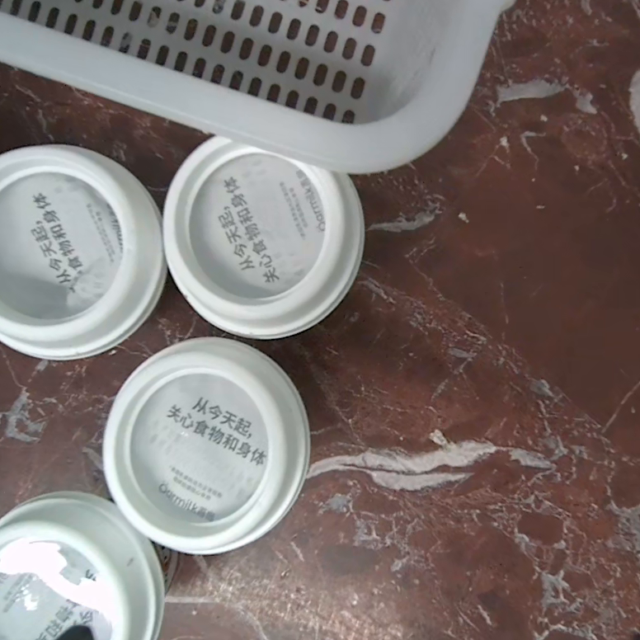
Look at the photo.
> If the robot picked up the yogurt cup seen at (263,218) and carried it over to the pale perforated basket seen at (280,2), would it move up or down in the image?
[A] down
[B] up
[B] up
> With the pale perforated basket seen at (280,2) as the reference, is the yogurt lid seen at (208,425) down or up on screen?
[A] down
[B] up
[A] down
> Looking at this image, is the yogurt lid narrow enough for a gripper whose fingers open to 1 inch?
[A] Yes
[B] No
[B] No
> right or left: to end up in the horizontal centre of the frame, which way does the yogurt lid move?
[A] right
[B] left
[A] right
